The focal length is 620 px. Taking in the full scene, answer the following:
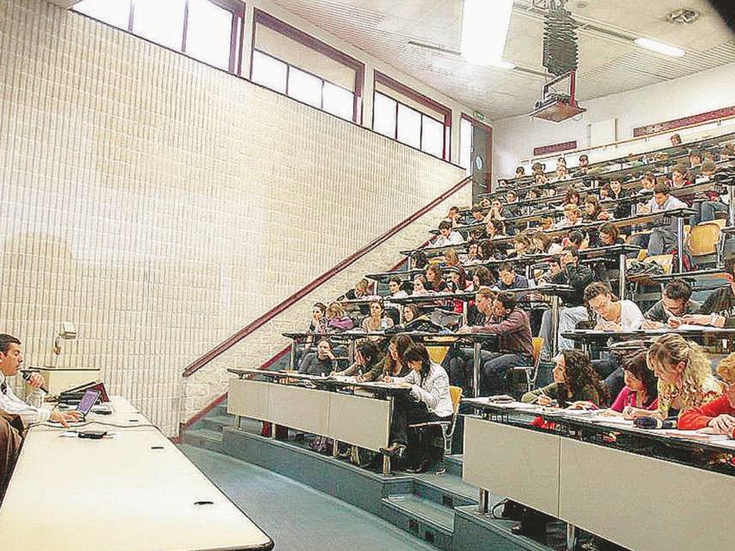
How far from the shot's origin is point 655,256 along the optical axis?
18.6 feet

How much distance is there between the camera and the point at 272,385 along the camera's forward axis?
17.0 ft

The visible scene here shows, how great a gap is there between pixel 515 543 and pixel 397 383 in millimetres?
1550

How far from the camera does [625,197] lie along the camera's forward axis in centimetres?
738

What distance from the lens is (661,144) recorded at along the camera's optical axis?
31.7ft

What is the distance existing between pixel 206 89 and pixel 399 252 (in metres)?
3.65

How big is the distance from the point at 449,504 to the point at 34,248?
13.3ft

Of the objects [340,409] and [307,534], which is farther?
[340,409]

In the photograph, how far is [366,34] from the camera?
8464 millimetres

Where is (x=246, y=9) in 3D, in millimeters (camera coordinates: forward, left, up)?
(7251, 1414, 3094)

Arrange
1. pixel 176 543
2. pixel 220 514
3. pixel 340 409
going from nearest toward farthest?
1. pixel 176 543
2. pixel 220 514
3. pixel 340 409

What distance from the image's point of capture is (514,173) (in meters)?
11.3

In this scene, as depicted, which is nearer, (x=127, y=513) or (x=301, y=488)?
(x=127, y=513)

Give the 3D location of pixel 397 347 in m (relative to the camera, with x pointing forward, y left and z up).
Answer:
(4.50, -0.21, -0.52)

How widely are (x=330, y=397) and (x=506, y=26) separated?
393cm

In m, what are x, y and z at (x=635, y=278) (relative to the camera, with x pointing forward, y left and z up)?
(5.17, -2.15, -0.02)

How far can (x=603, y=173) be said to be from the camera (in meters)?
8.64

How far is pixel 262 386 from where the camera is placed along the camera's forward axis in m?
5.31

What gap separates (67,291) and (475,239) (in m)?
4.72

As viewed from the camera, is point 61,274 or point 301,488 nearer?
point 301,488

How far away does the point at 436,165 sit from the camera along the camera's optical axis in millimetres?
10058

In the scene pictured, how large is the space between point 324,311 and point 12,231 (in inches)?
123

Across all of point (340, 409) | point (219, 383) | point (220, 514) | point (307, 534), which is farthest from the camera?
point (219, 383)
